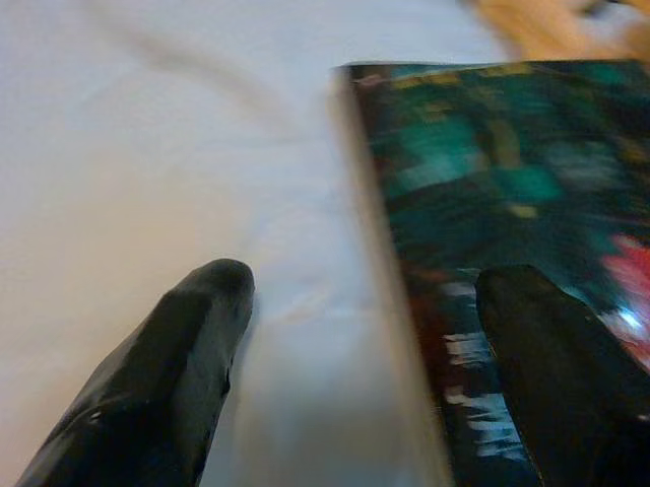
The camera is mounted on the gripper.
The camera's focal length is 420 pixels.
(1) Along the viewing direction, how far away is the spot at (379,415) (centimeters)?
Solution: Estimated at 10.5 cm.
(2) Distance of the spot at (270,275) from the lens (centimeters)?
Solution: 11.7 cm, roughly.
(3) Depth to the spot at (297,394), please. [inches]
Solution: Looks like 4.1 in.
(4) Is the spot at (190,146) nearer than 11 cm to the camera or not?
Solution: nope
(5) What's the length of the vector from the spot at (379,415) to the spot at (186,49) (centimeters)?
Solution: Around 15.7 cm, point to point.
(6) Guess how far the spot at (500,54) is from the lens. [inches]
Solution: Looks like 7.6 in.
